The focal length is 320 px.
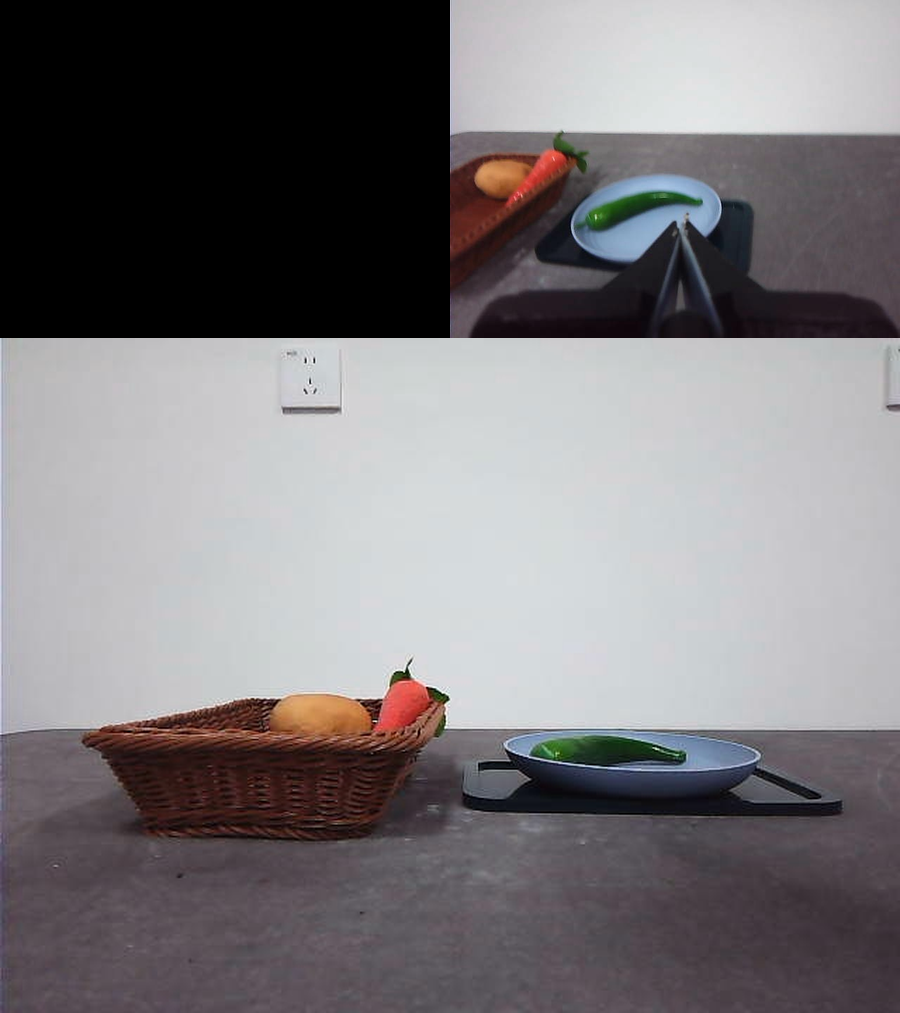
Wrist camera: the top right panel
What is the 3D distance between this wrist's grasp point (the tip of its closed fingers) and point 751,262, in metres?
0.265

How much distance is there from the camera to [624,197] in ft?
1.489

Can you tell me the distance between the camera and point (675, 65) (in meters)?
0.705

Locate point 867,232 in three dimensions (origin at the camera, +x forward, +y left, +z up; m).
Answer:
(0.394, -0.230, -0.080)

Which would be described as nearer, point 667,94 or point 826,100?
point 826,100

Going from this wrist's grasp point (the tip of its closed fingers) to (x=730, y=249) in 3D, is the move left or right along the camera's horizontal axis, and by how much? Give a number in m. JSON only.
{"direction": "right", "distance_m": 0.059}

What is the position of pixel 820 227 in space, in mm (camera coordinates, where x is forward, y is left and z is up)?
(409, -179, -77)

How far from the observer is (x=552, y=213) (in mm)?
490

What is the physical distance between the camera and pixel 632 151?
0.696m

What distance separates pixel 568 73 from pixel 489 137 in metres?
0.294

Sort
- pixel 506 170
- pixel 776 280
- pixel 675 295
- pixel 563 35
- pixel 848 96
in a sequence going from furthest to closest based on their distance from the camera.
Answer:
pixel 563 35, pixel 848 96, pixel 506 170, pixel 776 280, pixel 675 295

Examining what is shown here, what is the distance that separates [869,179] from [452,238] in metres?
0.627

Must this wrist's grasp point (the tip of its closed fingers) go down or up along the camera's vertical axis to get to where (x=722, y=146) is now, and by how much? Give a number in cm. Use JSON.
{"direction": "up", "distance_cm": 7.7}

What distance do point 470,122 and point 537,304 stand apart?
101.1cm

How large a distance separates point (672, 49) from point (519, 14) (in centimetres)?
36.5

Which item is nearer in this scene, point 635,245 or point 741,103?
point 635,245

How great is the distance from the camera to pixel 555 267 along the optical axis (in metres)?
0.380

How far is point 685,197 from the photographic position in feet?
1.522

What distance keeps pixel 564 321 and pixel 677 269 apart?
6.8cm

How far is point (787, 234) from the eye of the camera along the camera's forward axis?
1.317 feet

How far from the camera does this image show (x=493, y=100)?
33.03 inches

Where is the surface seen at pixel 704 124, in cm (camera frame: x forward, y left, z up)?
(75.1, -5.6, 10.2)

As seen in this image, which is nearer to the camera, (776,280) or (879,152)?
(776,280)

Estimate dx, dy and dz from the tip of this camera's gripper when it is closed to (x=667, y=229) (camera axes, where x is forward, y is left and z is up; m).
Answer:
(-0.003, 0.006, 0.006)

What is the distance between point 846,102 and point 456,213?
2.433 ft

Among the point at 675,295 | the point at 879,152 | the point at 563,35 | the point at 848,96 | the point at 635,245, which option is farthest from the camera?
the point at 563,35

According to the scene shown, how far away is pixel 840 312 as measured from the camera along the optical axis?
5.4cm
